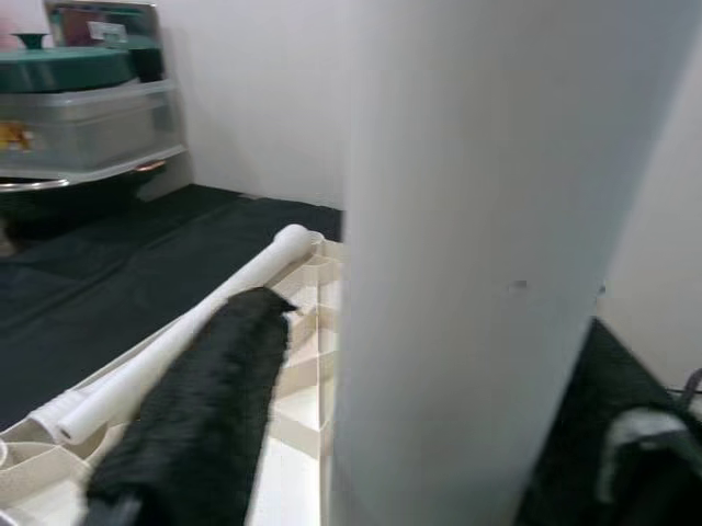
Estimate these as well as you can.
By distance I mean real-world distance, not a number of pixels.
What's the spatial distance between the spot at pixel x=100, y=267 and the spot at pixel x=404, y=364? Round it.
about 70 cm

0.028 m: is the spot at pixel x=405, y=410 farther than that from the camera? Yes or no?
yes

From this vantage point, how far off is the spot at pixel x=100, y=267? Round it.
about 65 cm

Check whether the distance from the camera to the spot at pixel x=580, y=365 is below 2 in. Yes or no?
no

